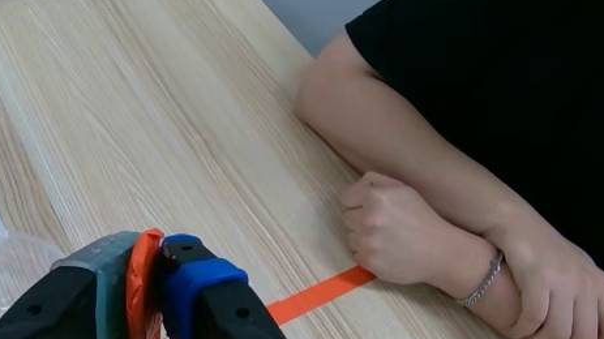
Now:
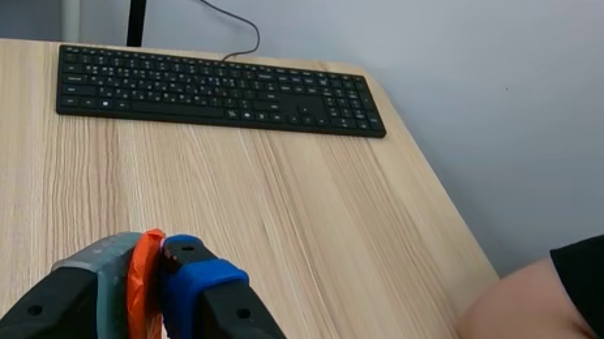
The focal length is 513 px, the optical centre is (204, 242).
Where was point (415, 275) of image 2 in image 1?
[253, 78]
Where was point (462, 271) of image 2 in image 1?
[290, 68]
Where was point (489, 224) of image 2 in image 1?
[318, 40]
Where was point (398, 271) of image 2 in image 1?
[238, 78]
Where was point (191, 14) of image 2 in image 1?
out of view
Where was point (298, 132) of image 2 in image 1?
out of view
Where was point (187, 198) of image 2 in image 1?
[42, 55]
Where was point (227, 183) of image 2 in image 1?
[75, 35]
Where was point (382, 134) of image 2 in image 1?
out of view
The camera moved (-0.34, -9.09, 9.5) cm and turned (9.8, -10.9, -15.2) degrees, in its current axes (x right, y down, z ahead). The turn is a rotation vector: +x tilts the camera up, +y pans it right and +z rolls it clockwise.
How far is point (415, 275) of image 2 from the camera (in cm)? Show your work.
Match in image 1: (253, 78)
Lens distortion: small
Without the rotation = (253, 78) rotated by (-9.8, 10.9, 15.2) degrees = (381, 196)
Parallax in y = 196 - 275 = -79 px
Pixels from centre = 196 - 242 = -46 px
Depth = (focal length · move down - pixels from centre · move ahead) / parallax = (513 · (-9.09) - (-46) · 9.5) / (-79) = (-4663.17 - (-437)) / (-79) = -4226.17 / (-79) = 53.5 cm
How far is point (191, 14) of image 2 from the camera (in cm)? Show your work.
Match in image 1: out of view, so can't triangulate
Estimated depth ≈ 86.2 cm
